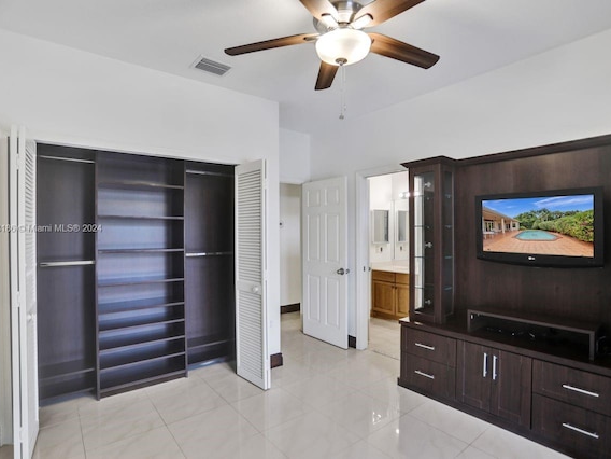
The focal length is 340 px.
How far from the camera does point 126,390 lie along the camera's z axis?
3198 millimetres

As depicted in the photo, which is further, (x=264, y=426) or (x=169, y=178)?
(x=169, y=178)

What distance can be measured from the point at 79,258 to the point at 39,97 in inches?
54.0

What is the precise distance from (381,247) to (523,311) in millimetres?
3397

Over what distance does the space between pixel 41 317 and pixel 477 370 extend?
370 centimetres

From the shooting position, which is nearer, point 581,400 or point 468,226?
point 581,400

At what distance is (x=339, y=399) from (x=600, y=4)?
11.3 feet

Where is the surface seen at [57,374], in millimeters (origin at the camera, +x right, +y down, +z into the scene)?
(-2198, 1283, 3079)

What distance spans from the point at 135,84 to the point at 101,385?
278 cm

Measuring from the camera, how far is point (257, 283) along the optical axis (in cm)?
331

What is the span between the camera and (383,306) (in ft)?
18.0

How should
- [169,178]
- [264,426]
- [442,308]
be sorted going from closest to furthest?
[264,426] < [442,308] < [169,178]

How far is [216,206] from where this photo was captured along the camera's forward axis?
396 centimetres

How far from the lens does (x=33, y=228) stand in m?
2.54

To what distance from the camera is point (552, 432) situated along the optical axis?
7.48ft

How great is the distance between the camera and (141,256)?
11.6 ft

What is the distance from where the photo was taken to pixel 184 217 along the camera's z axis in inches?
138

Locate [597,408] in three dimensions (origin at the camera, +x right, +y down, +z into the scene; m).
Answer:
(1.83, 1.12, 2.10)

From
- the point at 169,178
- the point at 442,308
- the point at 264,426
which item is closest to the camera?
the point at 264,426

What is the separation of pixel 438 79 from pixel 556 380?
266 cm

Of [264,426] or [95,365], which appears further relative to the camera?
[95,365]

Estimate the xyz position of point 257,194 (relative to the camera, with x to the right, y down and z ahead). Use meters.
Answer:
(-0.46, -0.34, 3.28)

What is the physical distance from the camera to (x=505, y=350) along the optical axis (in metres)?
2.51
